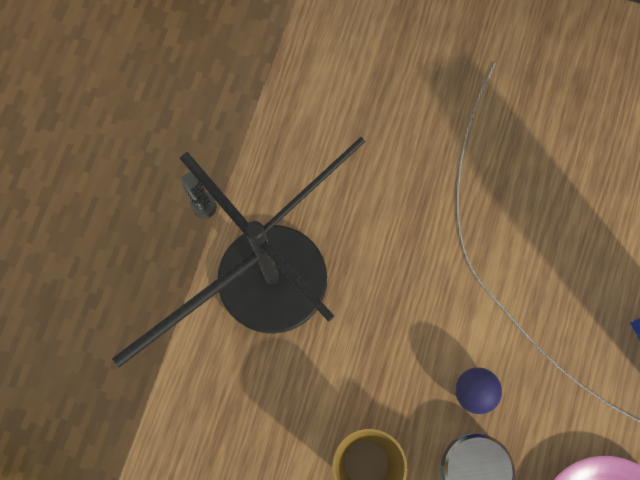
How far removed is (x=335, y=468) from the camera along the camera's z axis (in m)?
0.857

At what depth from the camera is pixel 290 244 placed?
3.244 ft

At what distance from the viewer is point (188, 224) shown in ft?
6.107

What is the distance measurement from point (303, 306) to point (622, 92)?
1.759 ft

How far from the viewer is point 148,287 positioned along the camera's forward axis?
1824 millimetres

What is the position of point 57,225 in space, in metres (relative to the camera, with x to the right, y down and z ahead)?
(-0.649, -0.036, 1.864)

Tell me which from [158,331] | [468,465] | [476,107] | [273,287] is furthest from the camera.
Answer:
[476,107]

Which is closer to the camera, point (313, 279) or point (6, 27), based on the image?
point (313, 279)

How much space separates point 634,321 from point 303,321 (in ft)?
1.381

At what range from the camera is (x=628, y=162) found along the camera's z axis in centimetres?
102.6

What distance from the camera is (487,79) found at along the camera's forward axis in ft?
3.458

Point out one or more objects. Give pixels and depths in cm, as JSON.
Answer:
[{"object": "ball", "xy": [478, 390], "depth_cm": 90.0}]

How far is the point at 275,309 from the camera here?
0.968 metres

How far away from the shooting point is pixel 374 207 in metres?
1.014

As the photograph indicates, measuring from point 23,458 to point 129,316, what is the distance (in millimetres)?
397

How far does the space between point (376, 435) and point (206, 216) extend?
0.335 meters

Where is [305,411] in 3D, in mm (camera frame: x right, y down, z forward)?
(-18, 216, 951)

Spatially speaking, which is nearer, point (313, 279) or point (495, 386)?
point (495, 386)
